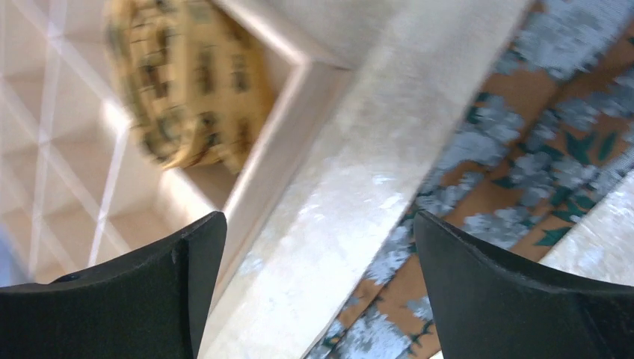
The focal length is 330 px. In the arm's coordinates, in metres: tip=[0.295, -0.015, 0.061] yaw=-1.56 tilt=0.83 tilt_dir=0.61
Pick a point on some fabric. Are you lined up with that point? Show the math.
Fabric: pixel (192, 85)
Spot straight below the gripper: (369, 191)
Error right in the image: about -0.067 m
Error up in the image: about 0.060 m
Image right, in the arm's axes = (cos(yaw), sin(yaw)) = (cos(-1.56), sin(-1.56)) = (0.011, -1.000)
Image up, in the arm's axes = (-sin(yaw), cos(yaw)) = (1.000, 0.011)
Move = error right * image right + error up * image up = -0.067 * (0.011, -1.000) + 0.060 * (1.000, 0.011) = (0.059, 0.068) m
New position = tip + move = (0.295, -0.015) + (0.059, 0.068) = (0.354, 0.053) m
Length of the move = sqrt(0.059^2 + 0.068^2) = 0.090 m
Lined up (within 0.02 m)? 0.090 >= 0.02, so no
